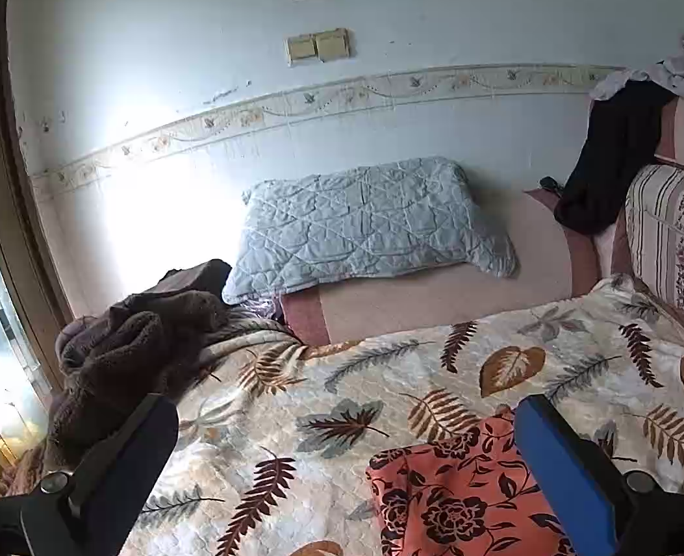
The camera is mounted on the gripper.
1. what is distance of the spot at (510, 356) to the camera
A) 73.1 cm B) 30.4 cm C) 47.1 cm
A)
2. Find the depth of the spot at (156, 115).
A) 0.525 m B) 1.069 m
B)
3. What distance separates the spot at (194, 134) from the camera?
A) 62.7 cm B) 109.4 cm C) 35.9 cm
B)
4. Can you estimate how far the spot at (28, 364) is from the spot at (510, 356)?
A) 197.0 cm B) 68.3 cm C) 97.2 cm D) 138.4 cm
D)
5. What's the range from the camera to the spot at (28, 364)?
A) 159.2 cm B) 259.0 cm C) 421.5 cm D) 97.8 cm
D)
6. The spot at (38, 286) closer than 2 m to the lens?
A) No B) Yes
B)
